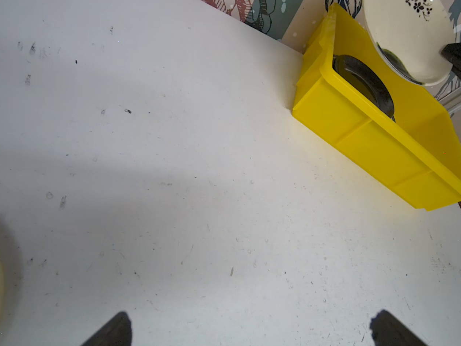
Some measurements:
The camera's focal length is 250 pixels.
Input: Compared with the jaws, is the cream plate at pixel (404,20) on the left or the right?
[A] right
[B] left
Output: A
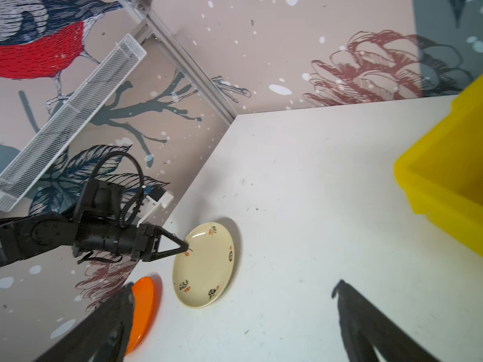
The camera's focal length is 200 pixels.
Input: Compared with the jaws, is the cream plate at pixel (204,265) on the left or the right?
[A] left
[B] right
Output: A
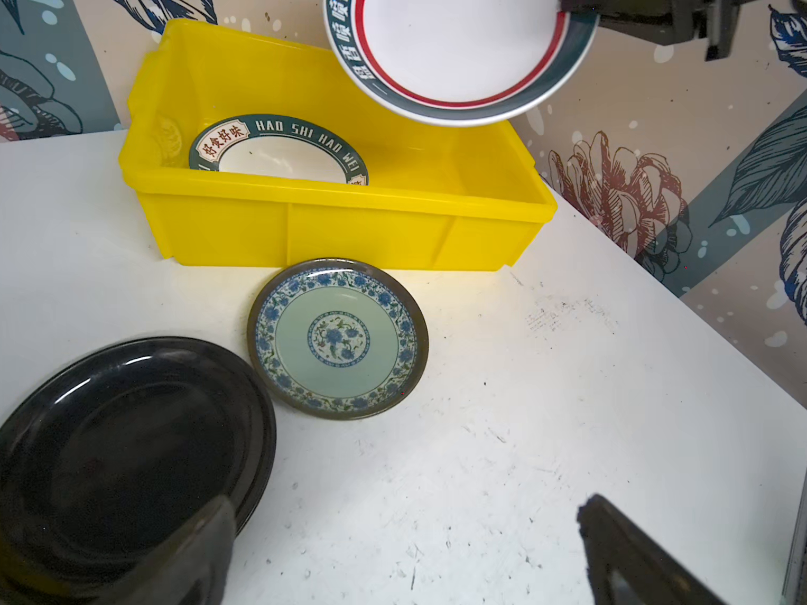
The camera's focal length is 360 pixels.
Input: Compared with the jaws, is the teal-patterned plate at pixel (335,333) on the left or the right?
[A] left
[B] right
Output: A
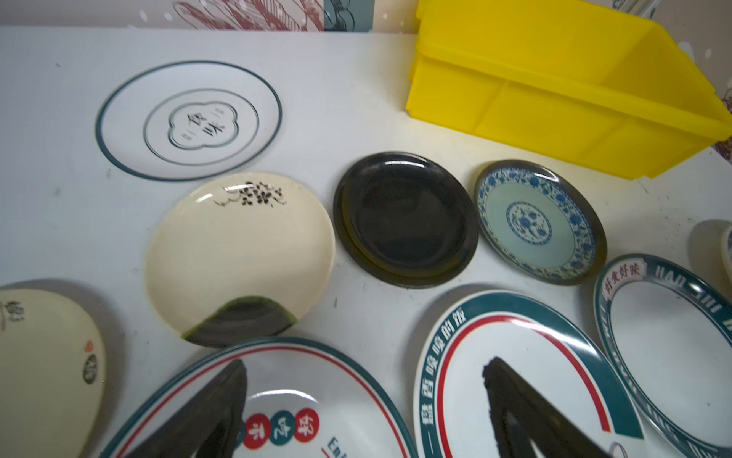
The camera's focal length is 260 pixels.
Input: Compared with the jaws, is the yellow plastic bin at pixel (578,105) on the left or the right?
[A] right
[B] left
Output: A
